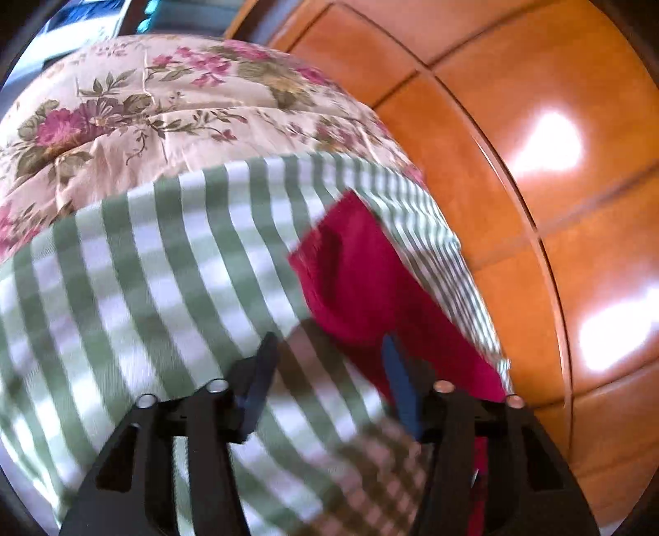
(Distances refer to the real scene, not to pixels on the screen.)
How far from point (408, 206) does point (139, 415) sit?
29.5 cm

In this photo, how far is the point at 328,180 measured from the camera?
180mm

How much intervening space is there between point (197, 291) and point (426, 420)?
10.0cm

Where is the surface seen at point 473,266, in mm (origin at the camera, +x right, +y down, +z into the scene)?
(293, -21, 459)

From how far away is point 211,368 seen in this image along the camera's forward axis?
3.59 inches

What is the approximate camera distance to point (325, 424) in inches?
4.47

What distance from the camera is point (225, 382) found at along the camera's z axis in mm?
73

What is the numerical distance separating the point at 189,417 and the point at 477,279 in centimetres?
53.2

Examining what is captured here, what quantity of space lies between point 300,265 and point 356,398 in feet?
0.268

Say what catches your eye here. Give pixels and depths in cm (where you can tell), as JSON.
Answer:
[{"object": "floral cover", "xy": [123, 107]}, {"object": "crimson garment", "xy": [354, 285], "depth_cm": 16.2}]

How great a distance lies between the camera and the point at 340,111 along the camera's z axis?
10.26 inches

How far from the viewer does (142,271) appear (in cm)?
8.4

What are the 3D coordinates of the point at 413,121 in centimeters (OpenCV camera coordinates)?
(17.3, -32.2, 43.3)

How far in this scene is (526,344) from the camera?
0.406 m

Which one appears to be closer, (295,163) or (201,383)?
(201,383)

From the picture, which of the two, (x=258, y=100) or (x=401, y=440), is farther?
(x=258, y=100)

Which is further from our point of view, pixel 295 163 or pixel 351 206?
pixel 351 206

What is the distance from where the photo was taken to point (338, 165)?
19.0 centimetres
